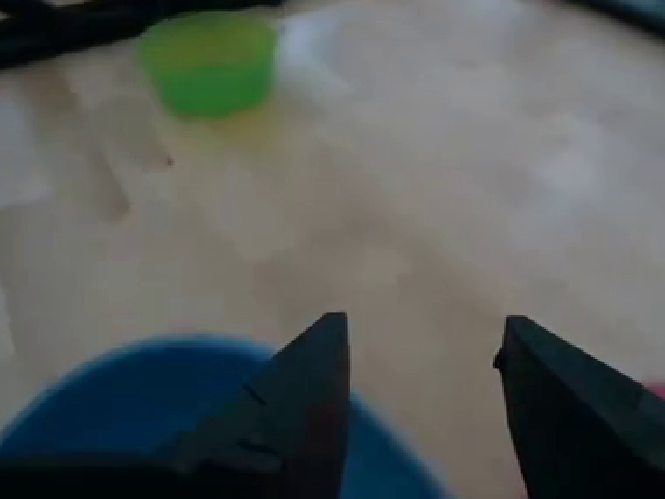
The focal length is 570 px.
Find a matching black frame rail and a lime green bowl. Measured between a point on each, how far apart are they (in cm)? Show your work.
Matching black frame rail: at (42, 30), depth ~ 56.1 cm
Lime green bowl: at (207, 49), depth ~ 53.2 cm
Offset in the image plane ~ 17.6 cm
Depth offset = 56.1 - 53.2 = 2.9 cm
Distance = sqrt(offset in the image plane**2 + depth offset**2) = sqrt(17.6**2 + 2.9**2) = 17.8 cm
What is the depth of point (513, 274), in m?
0.342
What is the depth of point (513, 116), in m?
0.471
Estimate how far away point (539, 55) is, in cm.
55.4
